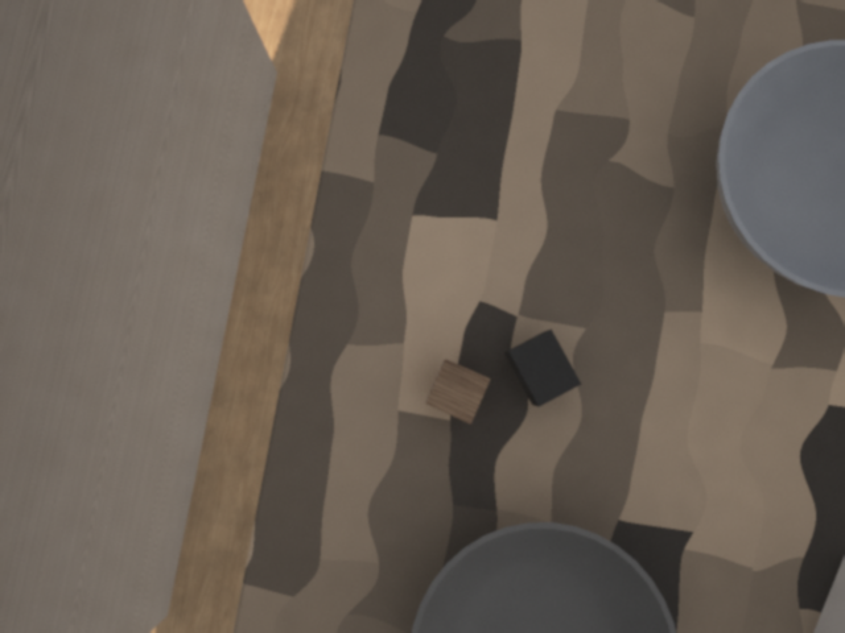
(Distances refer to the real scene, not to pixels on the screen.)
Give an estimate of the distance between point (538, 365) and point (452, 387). around 0.049 meters
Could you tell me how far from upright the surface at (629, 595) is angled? around 41°
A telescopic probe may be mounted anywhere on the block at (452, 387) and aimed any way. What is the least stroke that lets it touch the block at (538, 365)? around 0.017 meters
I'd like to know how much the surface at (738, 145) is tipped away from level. around 43°
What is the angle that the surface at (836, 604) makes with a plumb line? around 0°
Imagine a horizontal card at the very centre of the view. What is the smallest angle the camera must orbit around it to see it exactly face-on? around 6°
